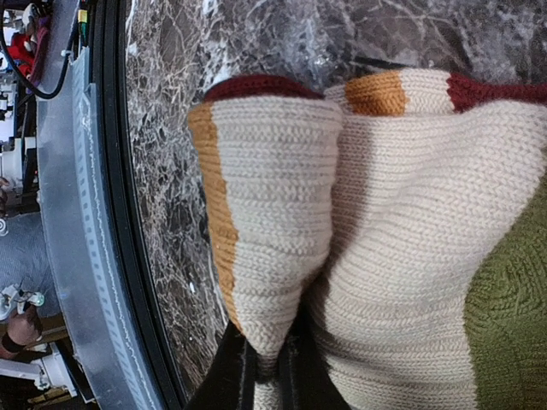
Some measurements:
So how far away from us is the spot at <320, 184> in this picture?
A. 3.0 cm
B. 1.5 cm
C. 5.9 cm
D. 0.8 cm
C.
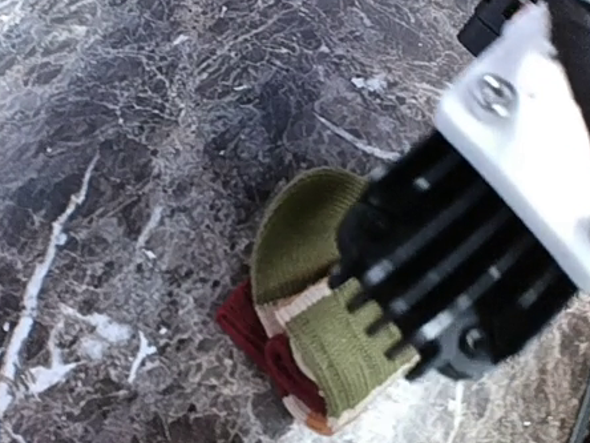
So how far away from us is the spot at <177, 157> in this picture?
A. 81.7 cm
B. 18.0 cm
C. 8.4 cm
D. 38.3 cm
B.
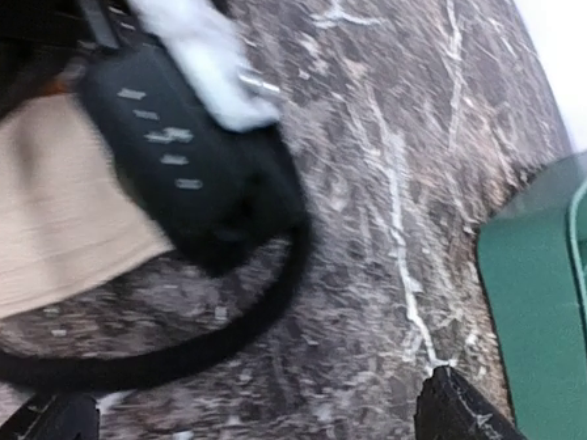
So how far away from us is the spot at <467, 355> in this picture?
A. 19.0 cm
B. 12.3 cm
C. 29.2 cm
C.
